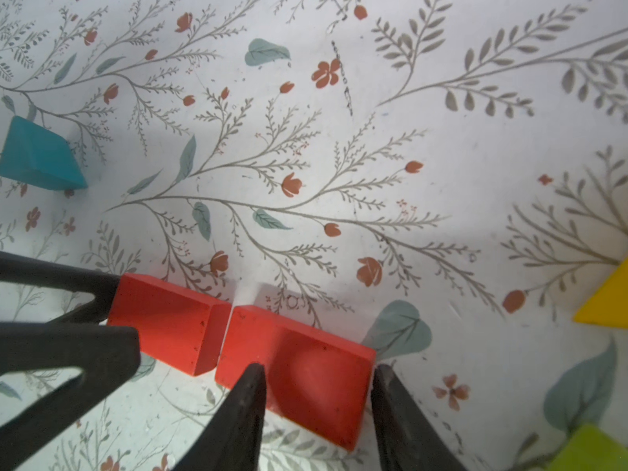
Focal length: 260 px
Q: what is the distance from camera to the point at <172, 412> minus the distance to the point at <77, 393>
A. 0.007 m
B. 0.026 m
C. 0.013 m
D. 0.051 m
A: D
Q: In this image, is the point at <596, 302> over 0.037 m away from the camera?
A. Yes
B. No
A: A
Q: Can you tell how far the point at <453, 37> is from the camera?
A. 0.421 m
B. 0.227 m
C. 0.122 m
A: C
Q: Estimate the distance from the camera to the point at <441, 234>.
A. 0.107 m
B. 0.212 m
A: A
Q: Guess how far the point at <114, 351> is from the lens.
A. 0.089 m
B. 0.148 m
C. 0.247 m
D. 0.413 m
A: A
